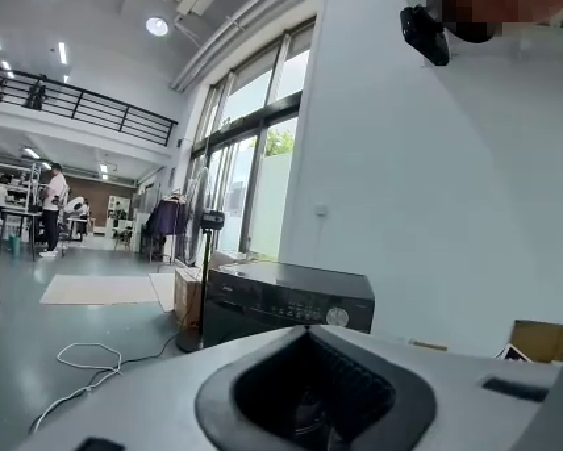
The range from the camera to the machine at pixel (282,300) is 60 centimeters.
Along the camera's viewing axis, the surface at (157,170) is 569 centimeters out.
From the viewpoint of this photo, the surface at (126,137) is 425 centimeters away.
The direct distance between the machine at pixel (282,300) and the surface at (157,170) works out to 671 centimeters.
